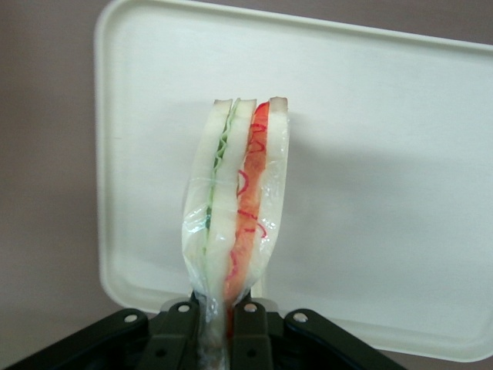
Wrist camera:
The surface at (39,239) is 0.000 m above the work surface.
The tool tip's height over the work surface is 0.099 m.
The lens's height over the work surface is 0.236 m.
